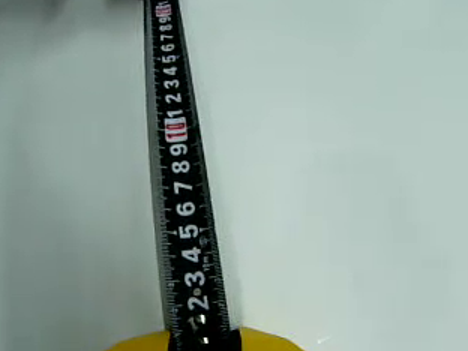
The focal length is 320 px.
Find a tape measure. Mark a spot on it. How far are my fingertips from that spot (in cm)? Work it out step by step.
Where the fingertips would meet: pixel (215, 318), depth ≈ 12.5 cm
Tape measure: pixel (191, 272), depth ≈ 11.3 cm
Ahead = object depth - fingertip depth = 11.3 - 12.5 = -1.2 cm
Right of the fingertips ≈ -0.9 cm
Down from the fingertips ≈ -2.5 cm
Distance = √(ahead² + right² + down²) = √((-1.2)² + (-0.9)² + (-2.5)²) = 2.9 cm
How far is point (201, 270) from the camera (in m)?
0.113
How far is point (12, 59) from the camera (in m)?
0.187
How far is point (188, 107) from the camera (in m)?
0.141
